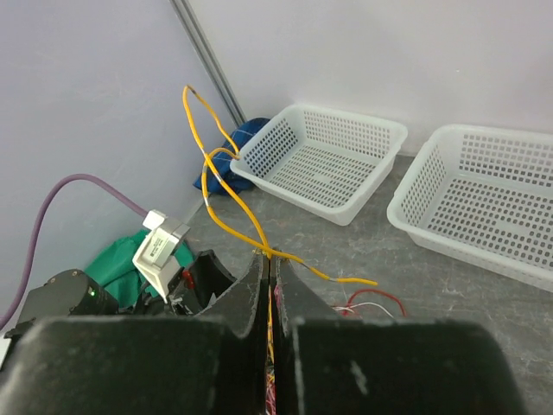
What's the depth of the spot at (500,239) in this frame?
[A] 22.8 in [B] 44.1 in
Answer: A
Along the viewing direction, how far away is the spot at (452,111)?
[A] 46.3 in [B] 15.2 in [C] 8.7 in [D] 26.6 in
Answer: D
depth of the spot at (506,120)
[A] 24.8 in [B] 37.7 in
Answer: A
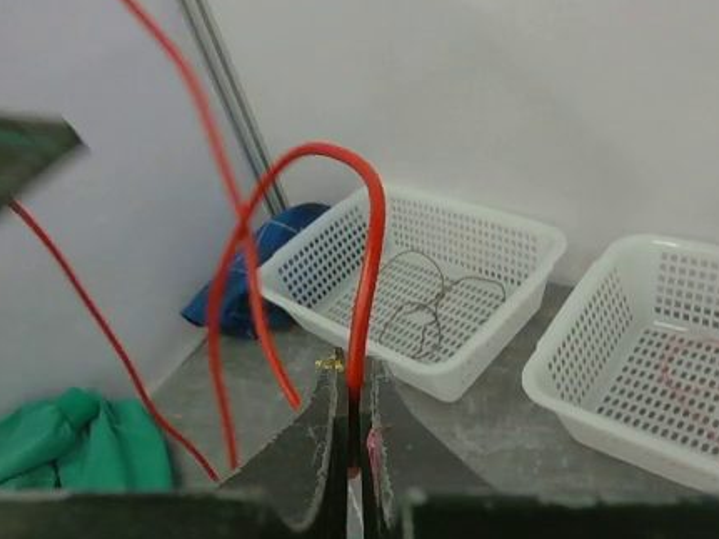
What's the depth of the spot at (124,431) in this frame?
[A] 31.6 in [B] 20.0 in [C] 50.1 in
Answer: A
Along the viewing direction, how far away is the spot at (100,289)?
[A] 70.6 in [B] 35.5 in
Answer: B
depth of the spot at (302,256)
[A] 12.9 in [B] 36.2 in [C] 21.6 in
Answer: B
